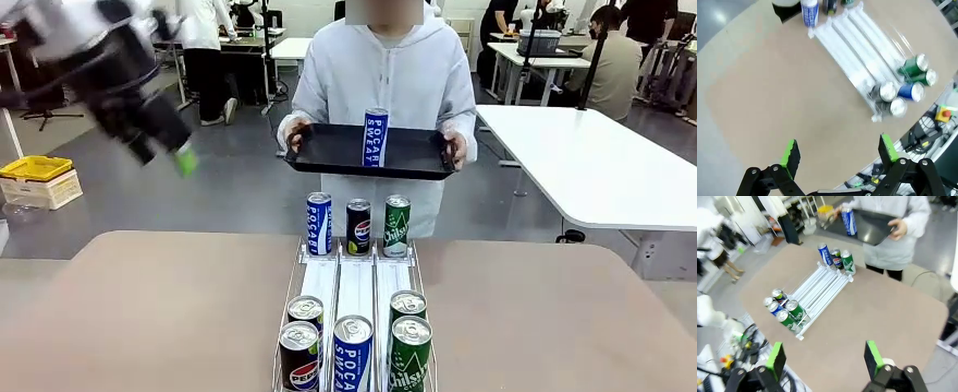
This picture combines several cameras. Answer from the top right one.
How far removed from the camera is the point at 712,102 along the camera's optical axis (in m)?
0.445

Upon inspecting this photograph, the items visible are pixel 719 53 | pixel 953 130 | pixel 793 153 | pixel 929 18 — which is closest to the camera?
pixel 793 153

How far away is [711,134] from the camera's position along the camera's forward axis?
1.830ft

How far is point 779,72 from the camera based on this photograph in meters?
0.466

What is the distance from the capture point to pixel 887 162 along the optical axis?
0.105m

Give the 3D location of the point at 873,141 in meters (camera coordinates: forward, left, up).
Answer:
(0.486, -0.163, -0.143)

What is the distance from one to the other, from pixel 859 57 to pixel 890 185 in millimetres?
456

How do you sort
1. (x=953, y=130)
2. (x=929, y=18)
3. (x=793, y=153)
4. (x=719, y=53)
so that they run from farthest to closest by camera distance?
(x=953, y=130) > (x=929, y=18) > (x=719, y=53) > (x=793, y=153)

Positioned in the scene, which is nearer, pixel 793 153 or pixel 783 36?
pixel 793 153

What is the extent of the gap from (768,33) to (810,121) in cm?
34.7

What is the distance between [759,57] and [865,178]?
2.218 feet

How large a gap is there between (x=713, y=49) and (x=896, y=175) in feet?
2.221

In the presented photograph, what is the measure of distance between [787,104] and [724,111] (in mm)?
246

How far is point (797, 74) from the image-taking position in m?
0.470

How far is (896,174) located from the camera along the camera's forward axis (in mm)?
82

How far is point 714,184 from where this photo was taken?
68.9cm

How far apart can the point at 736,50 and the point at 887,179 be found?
22.80 inches

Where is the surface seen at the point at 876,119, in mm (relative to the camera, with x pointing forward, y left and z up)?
(479, -166, -67)

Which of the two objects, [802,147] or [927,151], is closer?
[802,147]

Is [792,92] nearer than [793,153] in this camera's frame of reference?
No

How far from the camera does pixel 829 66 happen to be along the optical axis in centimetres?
47.8

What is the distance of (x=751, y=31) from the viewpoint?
463mm

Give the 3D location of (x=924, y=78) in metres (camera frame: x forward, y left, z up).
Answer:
(0.367, -0.286, 0.064)
